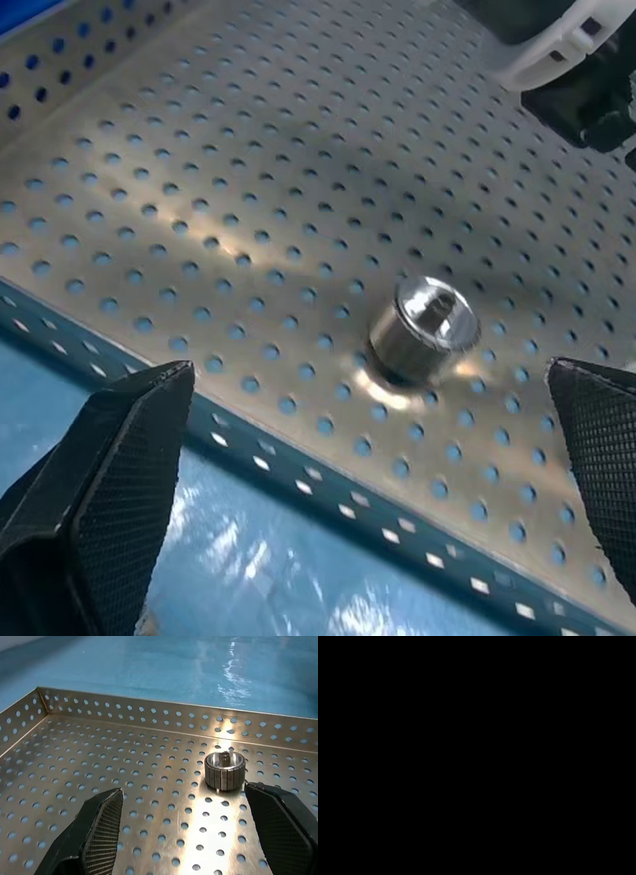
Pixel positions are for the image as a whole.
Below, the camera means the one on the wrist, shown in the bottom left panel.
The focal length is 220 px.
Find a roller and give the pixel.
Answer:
(224, 771)

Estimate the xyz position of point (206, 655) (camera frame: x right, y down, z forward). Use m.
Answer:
(0.093, -0.195, 0.439)

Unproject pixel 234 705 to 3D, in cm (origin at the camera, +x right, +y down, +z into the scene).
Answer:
(10.5, -6.9, 31.0)

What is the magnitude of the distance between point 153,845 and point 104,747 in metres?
0.14

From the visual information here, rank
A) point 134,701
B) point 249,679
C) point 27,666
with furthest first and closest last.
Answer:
1. point 27,666
2. point 249,679
3. point 134,701

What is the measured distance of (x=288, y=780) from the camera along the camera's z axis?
0.705 ft

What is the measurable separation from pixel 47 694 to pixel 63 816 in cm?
18.8

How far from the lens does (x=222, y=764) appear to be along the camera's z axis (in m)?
0.22

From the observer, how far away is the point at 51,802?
0.703 ft

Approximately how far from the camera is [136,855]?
17.1 cm

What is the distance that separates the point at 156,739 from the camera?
27.3 centimetres

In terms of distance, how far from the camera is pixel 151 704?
27.0 cm

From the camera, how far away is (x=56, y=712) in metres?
0.32

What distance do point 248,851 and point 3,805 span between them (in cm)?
22.5

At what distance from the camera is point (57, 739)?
28.1 centimetres

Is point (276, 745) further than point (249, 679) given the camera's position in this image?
No

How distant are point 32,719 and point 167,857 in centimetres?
25.6

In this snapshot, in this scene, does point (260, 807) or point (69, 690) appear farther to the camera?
point (69, 690)
